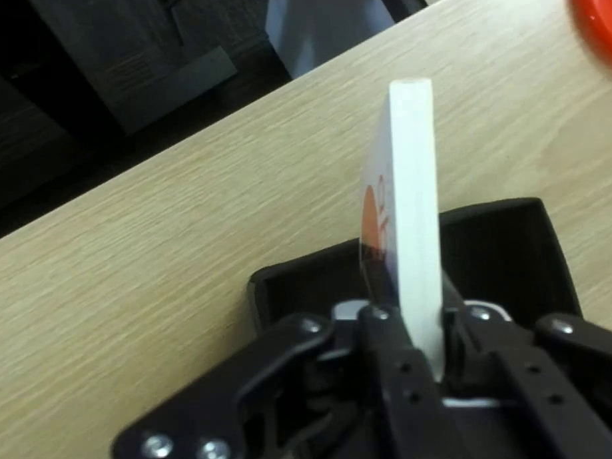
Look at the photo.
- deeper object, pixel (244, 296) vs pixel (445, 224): pixel (244, 296)
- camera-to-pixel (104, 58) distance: 43.0 inches
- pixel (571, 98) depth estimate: 13.7 inches
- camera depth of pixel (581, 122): 13.7 inches
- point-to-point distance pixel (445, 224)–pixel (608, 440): 7.5 inches
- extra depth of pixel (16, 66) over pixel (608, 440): 20.8 inches
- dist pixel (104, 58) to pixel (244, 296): 38.6 inches
